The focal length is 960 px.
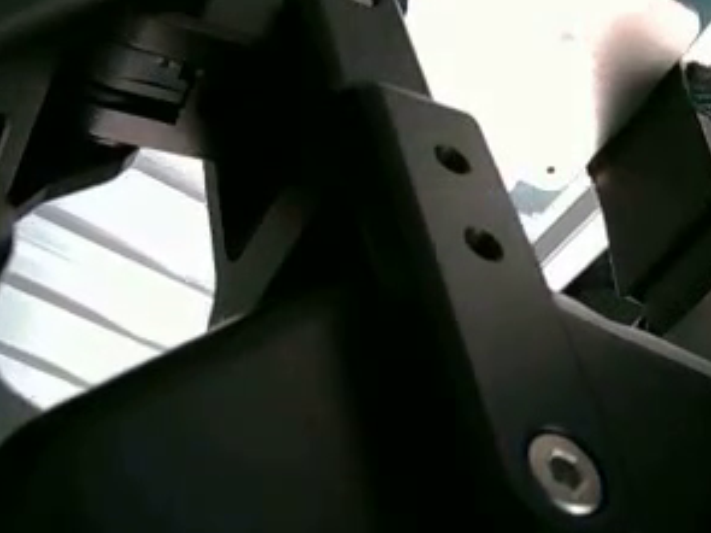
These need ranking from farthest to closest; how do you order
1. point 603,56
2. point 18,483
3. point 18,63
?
point 603,56 > point 18,63 > point 18,483

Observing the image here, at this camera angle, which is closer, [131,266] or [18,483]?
[18,483]

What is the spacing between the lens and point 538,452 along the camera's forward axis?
6.9 cm

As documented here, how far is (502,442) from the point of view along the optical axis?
2.66 inches

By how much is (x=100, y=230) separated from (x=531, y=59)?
231 millimetres

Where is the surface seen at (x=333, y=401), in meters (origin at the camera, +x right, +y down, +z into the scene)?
(-0.001, 0.010, 0.075)

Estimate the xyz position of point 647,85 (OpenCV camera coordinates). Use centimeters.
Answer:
(5.0, -3.1, 15.8)

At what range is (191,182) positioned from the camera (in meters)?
0.33

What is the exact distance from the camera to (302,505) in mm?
67

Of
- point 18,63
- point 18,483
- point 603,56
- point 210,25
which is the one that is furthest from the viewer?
point 603,56

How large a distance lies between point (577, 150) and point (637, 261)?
0.03 meters

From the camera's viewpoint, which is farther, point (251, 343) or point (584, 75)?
point (584, 75)

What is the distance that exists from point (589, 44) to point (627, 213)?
0.03 metres

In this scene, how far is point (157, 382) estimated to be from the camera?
70mm

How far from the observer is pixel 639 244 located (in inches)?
5.87

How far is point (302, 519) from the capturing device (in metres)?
0.07

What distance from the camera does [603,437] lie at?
0.240 feet

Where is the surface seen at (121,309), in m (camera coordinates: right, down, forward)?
(-0.090, 0.017, 0.384)

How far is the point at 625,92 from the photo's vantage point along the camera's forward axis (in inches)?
6.24

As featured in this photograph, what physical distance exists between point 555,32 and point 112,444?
110mm

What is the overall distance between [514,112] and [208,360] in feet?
0.32

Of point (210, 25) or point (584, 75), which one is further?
point (584, 75)
